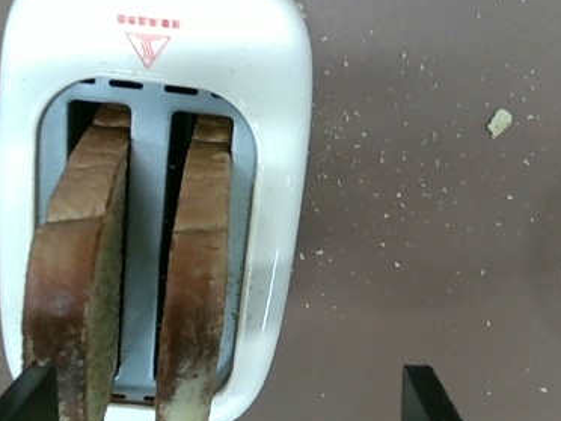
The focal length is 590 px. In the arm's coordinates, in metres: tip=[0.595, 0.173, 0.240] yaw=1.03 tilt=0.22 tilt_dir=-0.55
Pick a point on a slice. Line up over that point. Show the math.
Slice: at (195, 298)
Going straight down, the gripper lands at: (244, 245)
Offset right in the picture ≈ -0.012 m
Offset up in the picture ≈ 0.017 m (as if seen from straight overhead; perspective puts the point's pixel below the landing spot)
Picture right, in the arm's axes = (cos(yaw), sin(yaw)) = (cos(1.03), sin(1.03)) = (0.515, 0.857)
Picture up, in the arm's axes = (-sin(yaw), cos(yaw)) = (-0.857, 0.515)
Move = offset right * picture right + offset up * picture up = -0.012 * (0.515, 0.857) + 0.017 * (-0.857, 0.515) = (-0.021, -0.002) m
New position = tip + move = (0.595, 0.173) + (-0.021, -0.002) = (0.574, 0.171) m
Length of the move = sqrt((-0.021)^2 + (-0.002)^2) = 0.021 m
Lined up before moving (within 0.02 m)? 0.021 >= 0.02, so no
